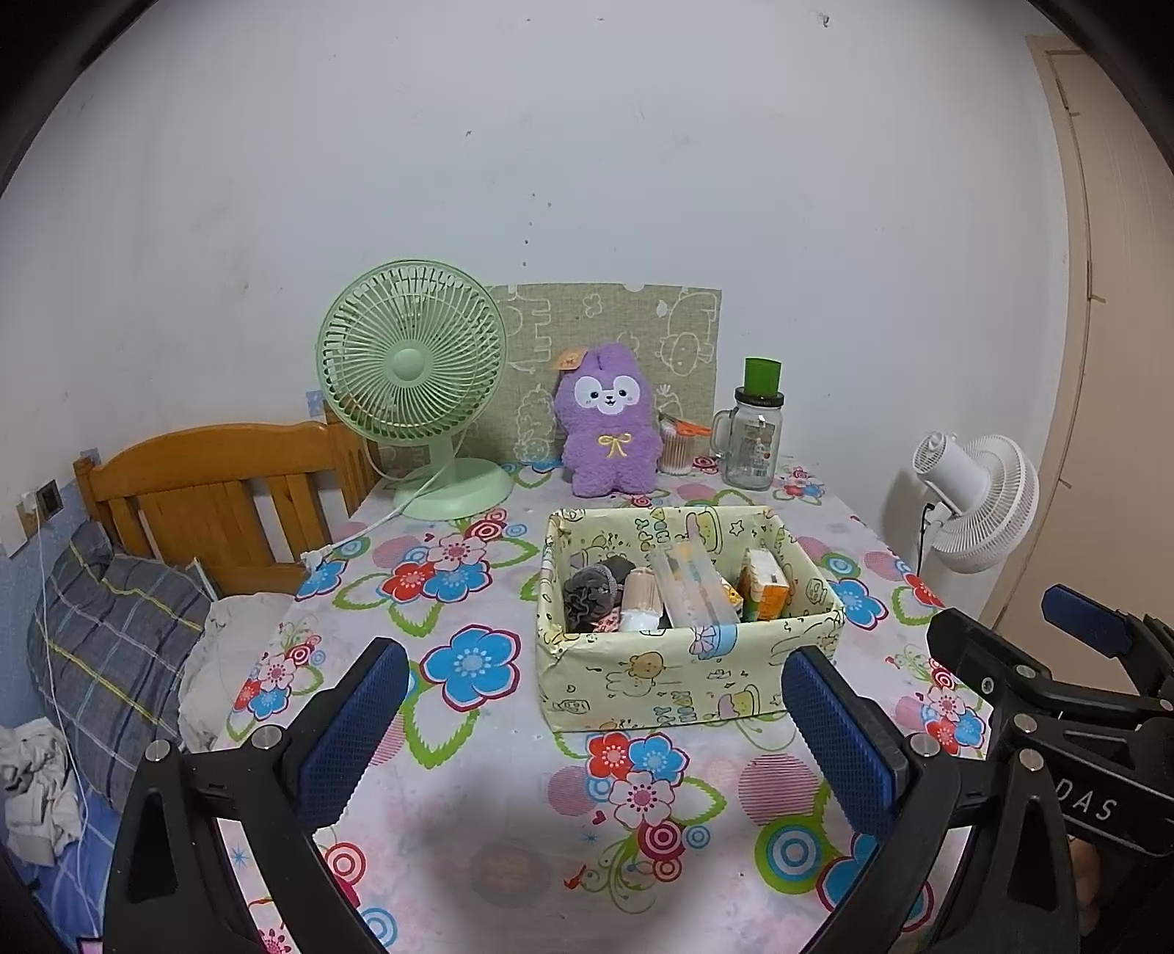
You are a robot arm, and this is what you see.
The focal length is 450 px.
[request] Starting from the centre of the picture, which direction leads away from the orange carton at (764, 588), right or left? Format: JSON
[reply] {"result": "left"}
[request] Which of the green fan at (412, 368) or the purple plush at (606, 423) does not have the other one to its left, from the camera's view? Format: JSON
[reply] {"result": "the green fan"}
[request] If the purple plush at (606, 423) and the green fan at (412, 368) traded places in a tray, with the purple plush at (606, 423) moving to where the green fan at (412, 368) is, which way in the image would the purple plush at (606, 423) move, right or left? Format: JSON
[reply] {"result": "left"}
